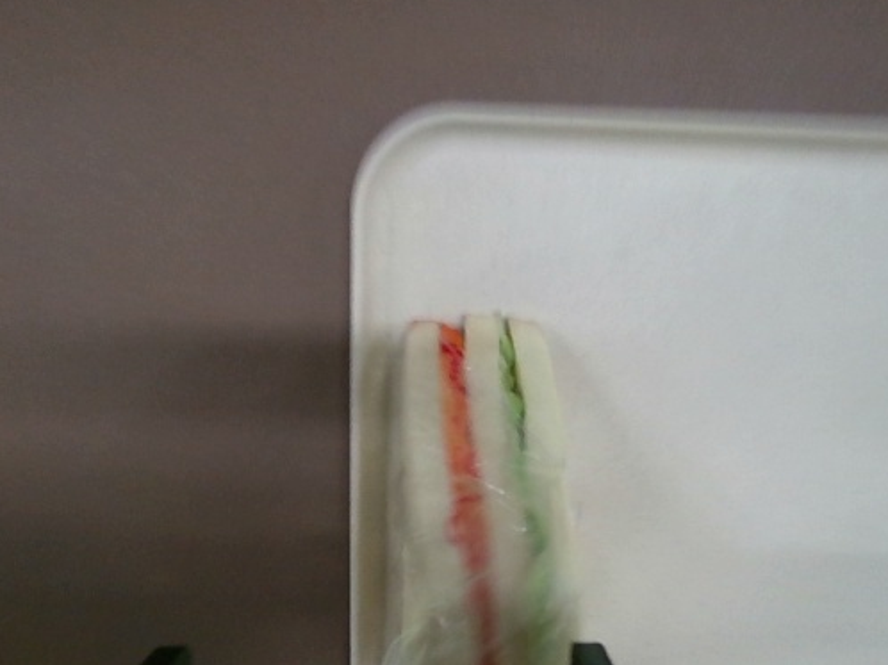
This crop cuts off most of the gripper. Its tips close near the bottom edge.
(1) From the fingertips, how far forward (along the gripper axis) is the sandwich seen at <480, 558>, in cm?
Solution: 0.8 centimeters in the pointing direction.
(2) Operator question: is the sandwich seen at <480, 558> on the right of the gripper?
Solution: yes
